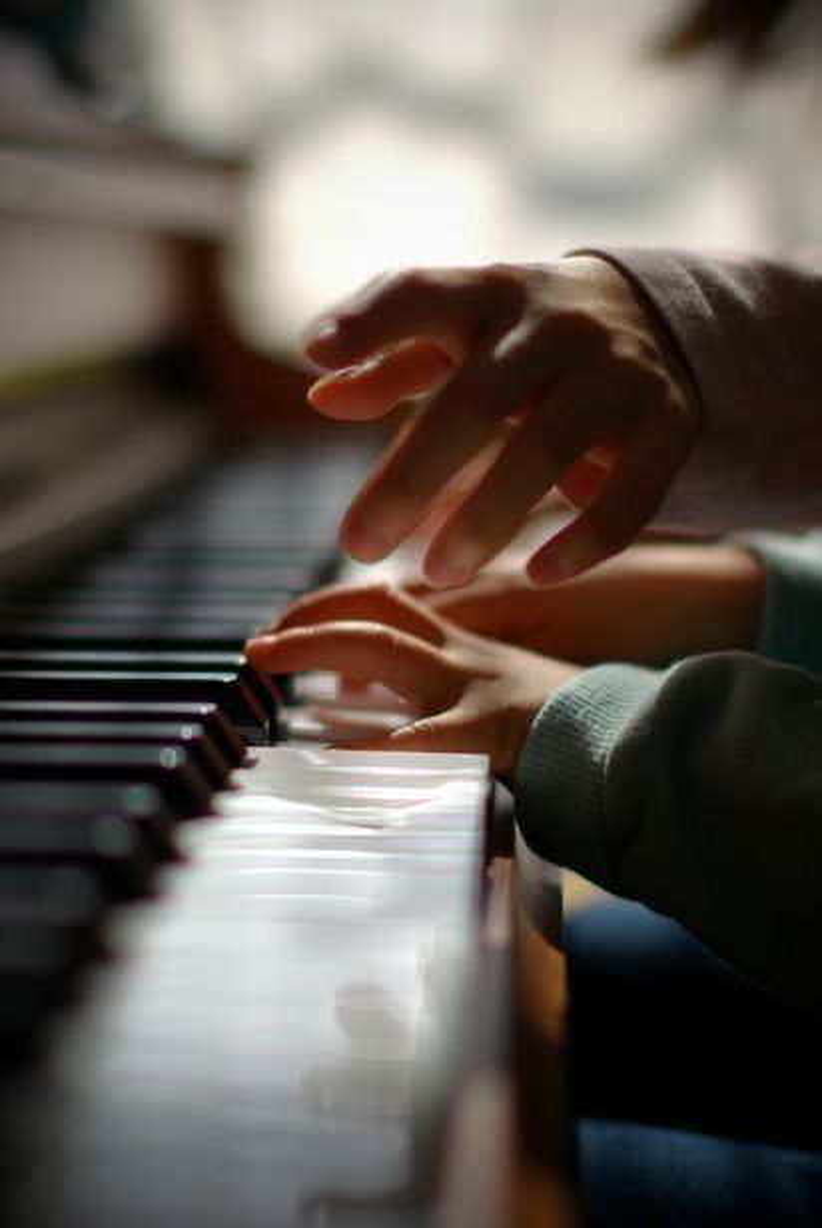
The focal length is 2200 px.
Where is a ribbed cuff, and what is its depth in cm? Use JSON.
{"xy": [577, 767], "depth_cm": 70.0}
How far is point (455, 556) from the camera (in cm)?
68.2
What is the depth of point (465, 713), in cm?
72.9
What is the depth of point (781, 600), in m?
0.909
